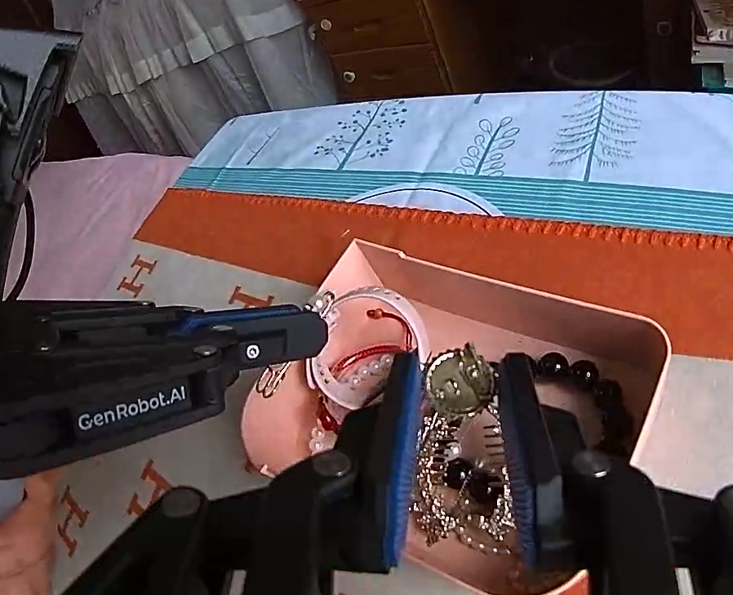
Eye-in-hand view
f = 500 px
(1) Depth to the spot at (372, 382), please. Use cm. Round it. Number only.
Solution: 27
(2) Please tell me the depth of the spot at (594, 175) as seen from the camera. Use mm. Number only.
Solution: 297
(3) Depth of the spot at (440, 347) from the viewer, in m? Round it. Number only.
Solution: 0.27
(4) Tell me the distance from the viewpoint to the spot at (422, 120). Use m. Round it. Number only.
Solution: 0.42
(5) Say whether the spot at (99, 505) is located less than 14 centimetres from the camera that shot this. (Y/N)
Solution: N
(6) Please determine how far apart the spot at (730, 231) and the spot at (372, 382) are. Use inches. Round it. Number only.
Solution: 9
